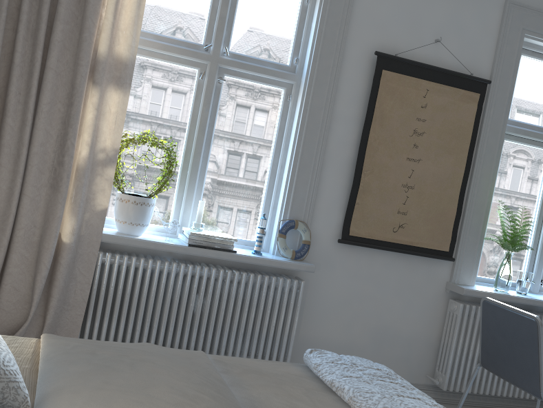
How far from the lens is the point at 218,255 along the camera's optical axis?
3244mm

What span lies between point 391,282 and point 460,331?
52 cm

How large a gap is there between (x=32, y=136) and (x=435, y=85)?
2308mm

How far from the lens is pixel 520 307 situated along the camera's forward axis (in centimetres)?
407

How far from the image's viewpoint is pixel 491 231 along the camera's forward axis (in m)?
4.10

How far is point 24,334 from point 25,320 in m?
0.09

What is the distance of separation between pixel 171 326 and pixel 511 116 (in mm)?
2570

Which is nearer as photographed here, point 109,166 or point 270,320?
point 109,166

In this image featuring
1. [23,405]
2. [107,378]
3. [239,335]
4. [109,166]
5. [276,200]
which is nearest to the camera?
[23,405]

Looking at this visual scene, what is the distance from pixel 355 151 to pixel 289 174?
429mm

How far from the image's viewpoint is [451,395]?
394cm

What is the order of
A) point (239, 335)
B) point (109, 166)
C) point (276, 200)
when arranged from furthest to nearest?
point (276, 200), point (239, 335), point (109, 166)

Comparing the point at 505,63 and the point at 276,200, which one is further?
the point at 505,63

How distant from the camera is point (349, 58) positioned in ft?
11.7

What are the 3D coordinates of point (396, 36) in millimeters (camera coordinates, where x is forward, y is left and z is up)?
(3637, -740, 992)

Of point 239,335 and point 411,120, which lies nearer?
point 239,335

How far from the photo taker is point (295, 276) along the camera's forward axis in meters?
3.56

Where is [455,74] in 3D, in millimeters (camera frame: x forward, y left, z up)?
(3717, -1103, 781)

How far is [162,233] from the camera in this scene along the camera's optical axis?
3.41 m

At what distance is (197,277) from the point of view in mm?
3263

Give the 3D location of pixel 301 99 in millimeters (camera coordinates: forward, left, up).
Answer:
(3502, -169, 598)

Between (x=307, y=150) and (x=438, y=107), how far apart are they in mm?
859

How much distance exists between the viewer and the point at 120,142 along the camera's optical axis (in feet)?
9.91
